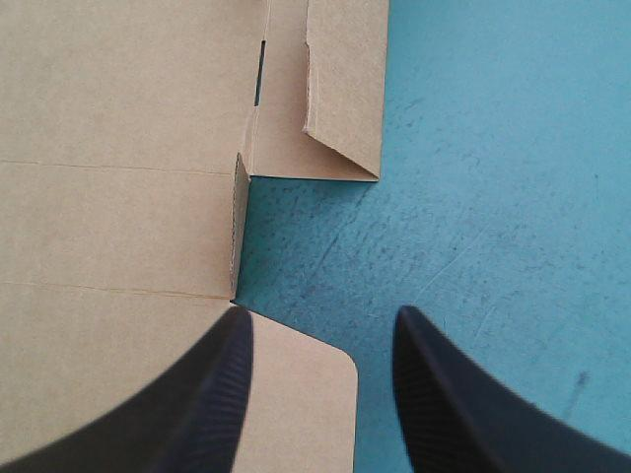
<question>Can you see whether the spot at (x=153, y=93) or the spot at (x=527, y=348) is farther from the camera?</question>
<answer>Between the spot at (x=153, y=93) and the spot at (x=527, y=348), the object deeper in the scene is the spot at (x=153, y=93).</answer>
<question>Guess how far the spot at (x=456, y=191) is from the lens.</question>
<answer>The spot at (x=456, y=191) sits 37.2 centimeters from the camera.</answer>
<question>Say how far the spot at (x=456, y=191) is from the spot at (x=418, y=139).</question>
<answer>The Euclidean distance from the spot at (x=456, y=191) to the spot at (x=418, y=139) measures 5.1 centimeters.</answer>
